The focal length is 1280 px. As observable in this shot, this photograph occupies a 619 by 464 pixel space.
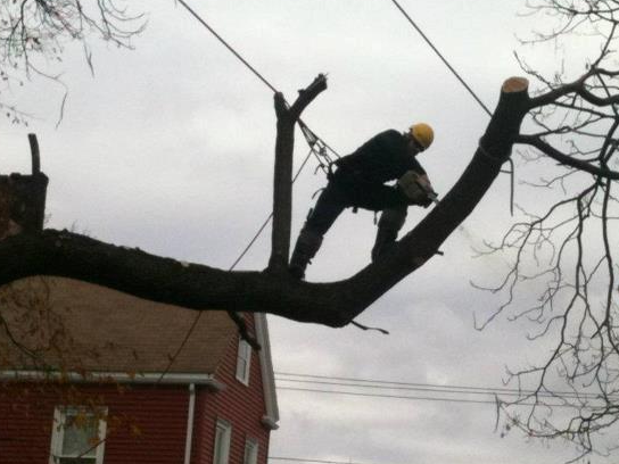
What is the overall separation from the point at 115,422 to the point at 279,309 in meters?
4.87

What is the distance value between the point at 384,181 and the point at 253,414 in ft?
55.2

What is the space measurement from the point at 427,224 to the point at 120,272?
1.80 metres

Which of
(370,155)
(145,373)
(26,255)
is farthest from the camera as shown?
(145,373)

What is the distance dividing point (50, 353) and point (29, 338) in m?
2.00

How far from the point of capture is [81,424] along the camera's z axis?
42.2 feet

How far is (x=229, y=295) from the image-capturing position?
282 inches

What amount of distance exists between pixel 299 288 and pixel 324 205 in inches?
48.5

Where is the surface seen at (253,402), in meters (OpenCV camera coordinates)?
(-1.09, 3.28, 24.71)

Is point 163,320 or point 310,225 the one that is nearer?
point 310,225

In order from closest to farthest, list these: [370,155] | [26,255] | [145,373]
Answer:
[26,255] < [370,155] < [145,373]

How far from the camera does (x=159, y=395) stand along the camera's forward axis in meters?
21.5

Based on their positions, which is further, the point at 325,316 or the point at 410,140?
the point at 410,140

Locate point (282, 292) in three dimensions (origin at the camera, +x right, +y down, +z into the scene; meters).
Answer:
(-0.15, 0.34, 7.21)

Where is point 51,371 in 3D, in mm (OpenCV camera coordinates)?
(-2380, 1288, 11901)

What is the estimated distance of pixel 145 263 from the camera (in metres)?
7.16

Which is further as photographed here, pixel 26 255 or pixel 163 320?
pixel 163 320

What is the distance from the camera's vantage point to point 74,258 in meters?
7.12

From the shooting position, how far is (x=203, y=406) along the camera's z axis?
21.2 meters

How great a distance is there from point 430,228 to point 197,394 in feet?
46.9

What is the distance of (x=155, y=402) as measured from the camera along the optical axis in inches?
845

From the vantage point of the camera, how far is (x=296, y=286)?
23.8 feet

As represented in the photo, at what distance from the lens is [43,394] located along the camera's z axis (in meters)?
13.8
